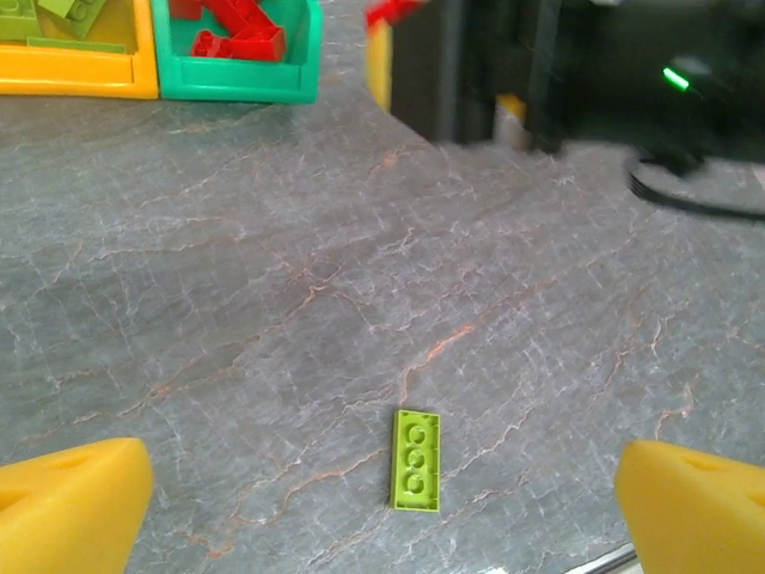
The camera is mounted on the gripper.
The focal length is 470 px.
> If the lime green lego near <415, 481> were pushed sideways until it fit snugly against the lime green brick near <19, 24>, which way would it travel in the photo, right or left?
left
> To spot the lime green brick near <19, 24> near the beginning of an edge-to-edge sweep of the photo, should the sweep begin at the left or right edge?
left
